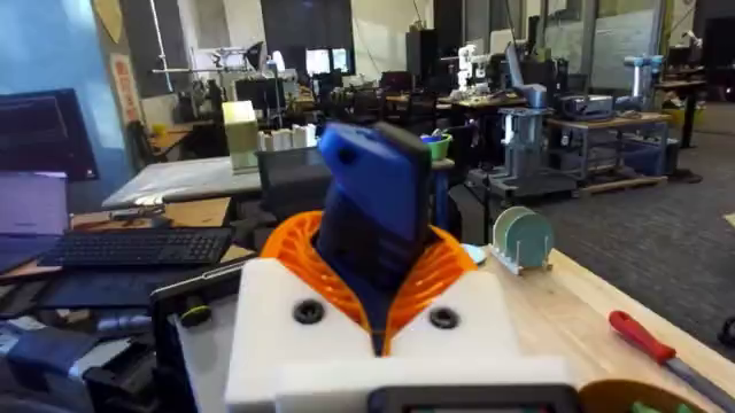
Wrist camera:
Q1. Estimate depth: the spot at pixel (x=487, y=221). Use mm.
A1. Estimated at 3135 mm.

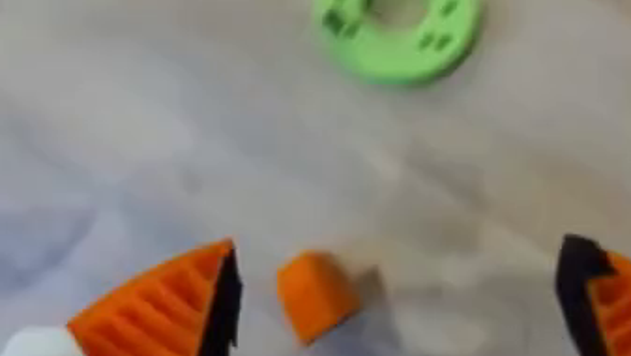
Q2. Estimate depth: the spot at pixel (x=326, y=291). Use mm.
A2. Estimated at 301 mm.

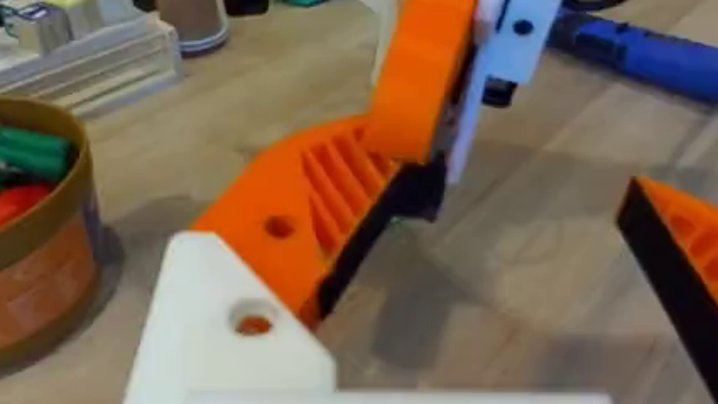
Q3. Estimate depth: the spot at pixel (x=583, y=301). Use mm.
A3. Estimated at 379 mm.

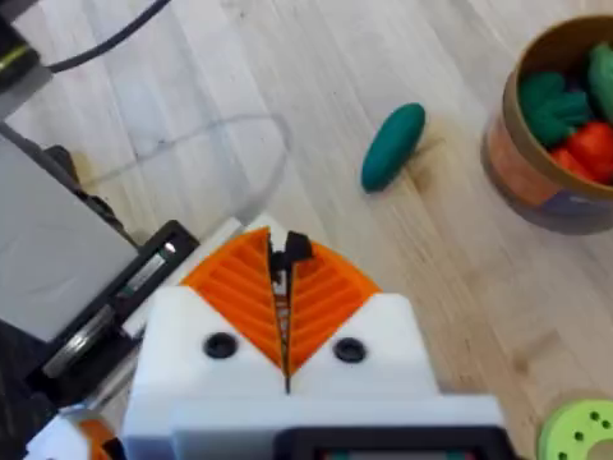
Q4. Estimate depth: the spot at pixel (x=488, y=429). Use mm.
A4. Estimated at 109 mm.

